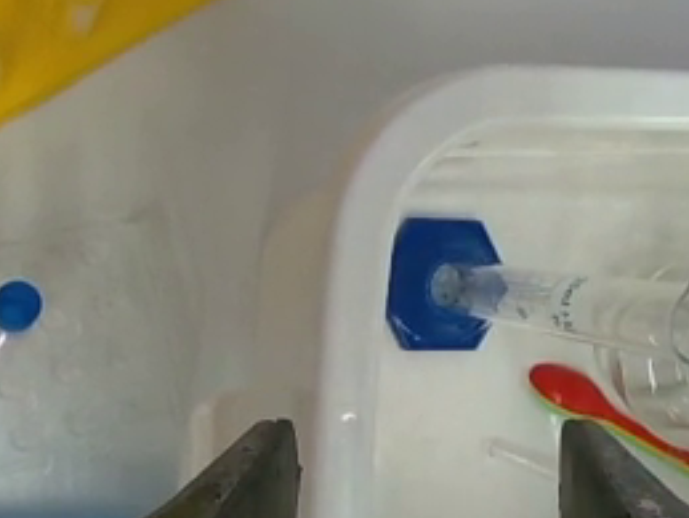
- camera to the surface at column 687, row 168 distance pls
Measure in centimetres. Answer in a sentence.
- The camera is separated from the surface at column 687, row 168 by 43.3 centimetres.
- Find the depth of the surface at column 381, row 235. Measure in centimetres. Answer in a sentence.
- Measured from the camera, the surface at column 381, row 235 is 21.7 centimetres away.
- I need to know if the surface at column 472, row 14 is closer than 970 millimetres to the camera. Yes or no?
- yes
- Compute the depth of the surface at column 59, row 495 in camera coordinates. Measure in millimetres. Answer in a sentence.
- The z-distance from the camera to the surface at column 59, row 495 is 373 millimetres.
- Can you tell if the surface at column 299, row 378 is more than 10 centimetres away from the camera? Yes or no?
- yes
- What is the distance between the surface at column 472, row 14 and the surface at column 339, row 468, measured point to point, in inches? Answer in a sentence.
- The distance of the surface at column 472, row 14 from the surface at column 339, row 468 is about 9.7 inches.
